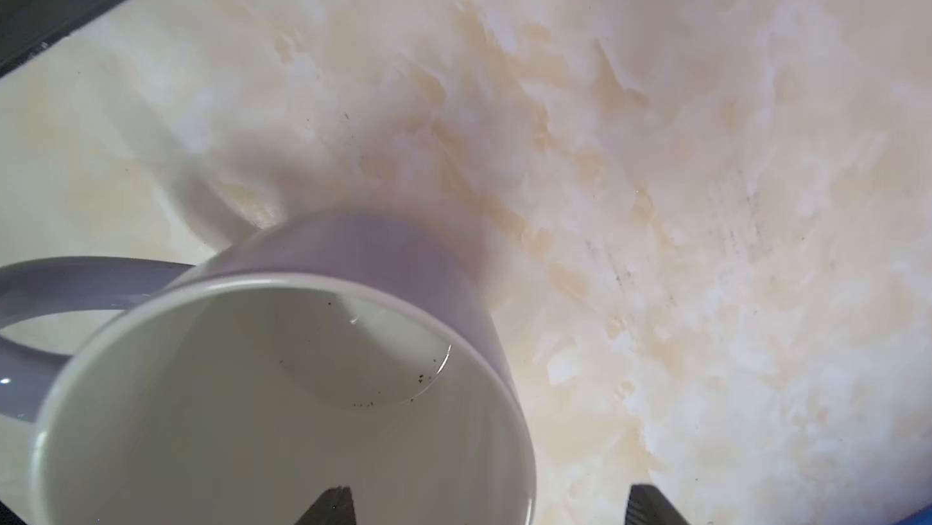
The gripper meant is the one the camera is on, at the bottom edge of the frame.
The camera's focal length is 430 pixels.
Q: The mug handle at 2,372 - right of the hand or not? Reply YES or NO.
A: NO
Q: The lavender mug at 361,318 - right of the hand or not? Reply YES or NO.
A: NO
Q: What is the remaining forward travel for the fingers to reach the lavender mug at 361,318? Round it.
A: About 0.07 m
